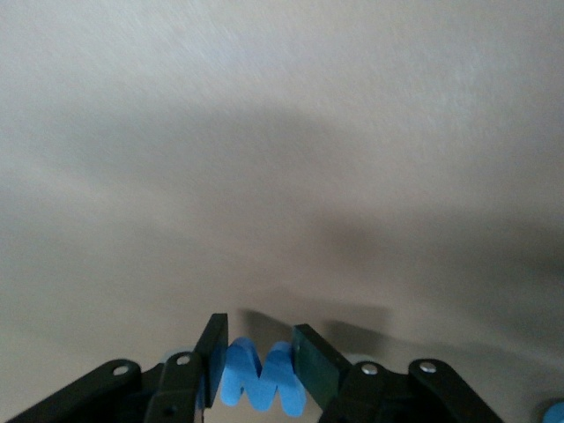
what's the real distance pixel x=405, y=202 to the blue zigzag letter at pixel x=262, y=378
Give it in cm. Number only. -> 9.2
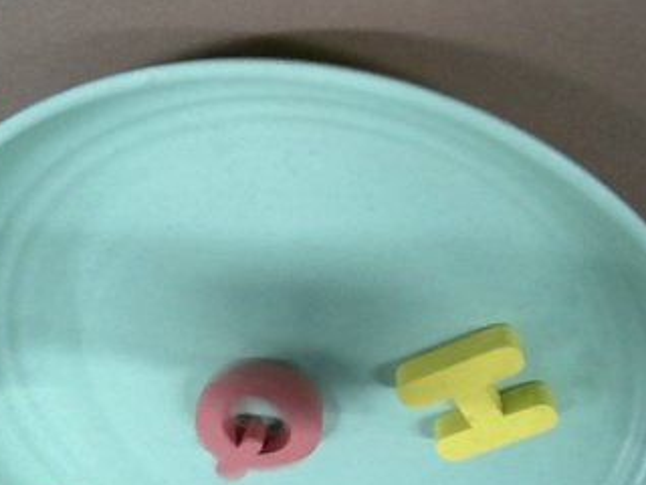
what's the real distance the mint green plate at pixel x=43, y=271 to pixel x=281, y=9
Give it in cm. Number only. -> 9.0
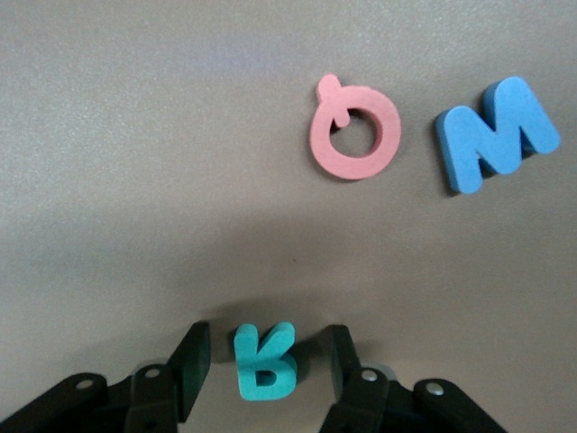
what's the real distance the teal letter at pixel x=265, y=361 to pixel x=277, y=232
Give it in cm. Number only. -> 5.4
